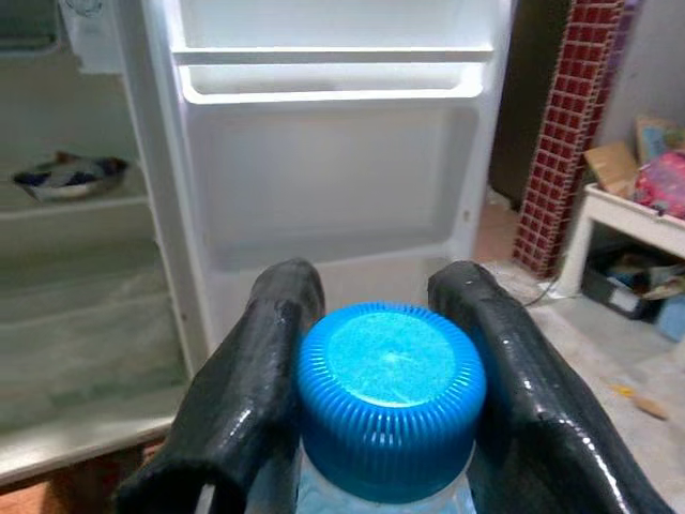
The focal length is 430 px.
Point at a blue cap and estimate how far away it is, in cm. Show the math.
Pixel: (391, 377)
Opposite edges: (302, 403), (482, 403)
Apparent span = 482 - 302 = 180 px
True span ≈ 2.7 cm
Distance from the camera = focal length · true span / apparent span = 430 · 2.7 / 180 = 6.5 cm
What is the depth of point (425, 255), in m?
0.616
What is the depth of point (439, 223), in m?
0.618
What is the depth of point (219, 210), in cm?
52.0
